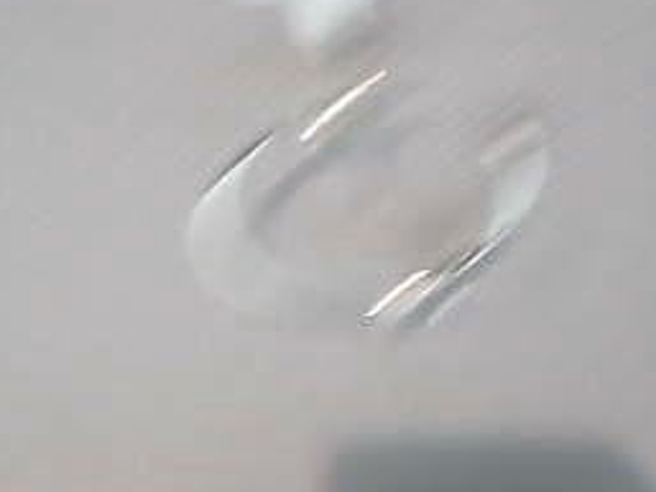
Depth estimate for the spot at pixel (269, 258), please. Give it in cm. Around 23.0 centimetres.
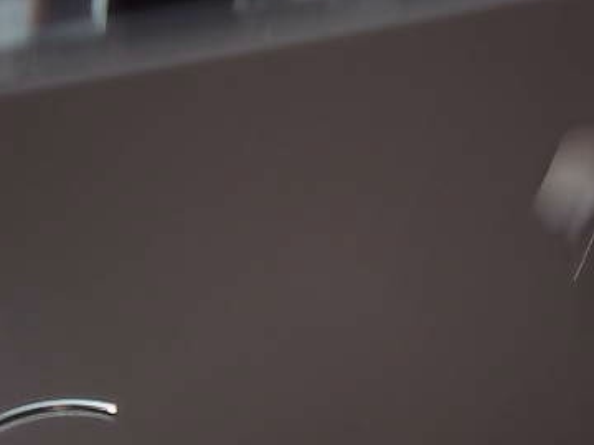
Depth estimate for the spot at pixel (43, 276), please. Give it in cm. Around 42.5 centimetres.
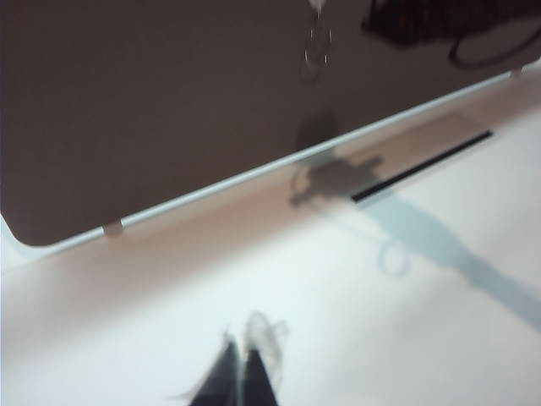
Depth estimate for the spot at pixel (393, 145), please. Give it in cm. Around 70.5 centimetres.
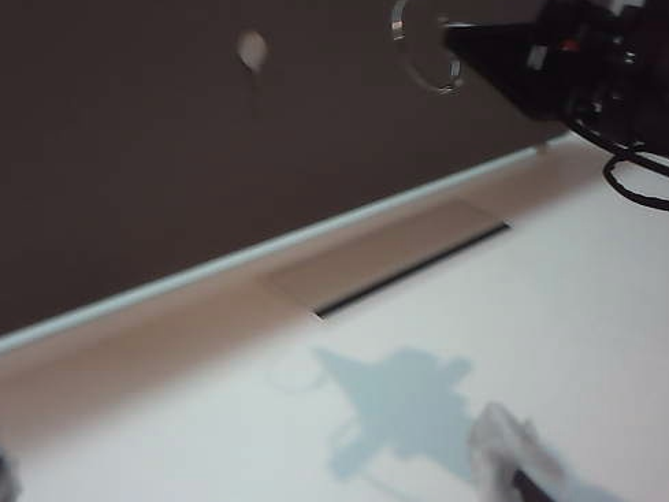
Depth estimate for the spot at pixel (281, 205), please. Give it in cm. Around 72.8 centimetres.
